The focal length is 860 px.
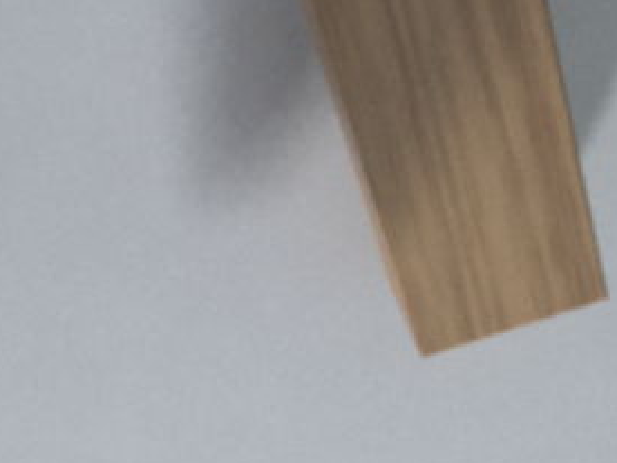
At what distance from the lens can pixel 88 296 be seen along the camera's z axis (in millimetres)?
146

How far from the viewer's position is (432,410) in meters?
0.16

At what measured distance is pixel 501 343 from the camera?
0.15 metres

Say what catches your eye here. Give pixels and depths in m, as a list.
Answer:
- block (450,95): 0.110 m

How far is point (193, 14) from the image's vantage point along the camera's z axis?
134 millimetres

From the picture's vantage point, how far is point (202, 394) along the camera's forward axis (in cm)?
15.3
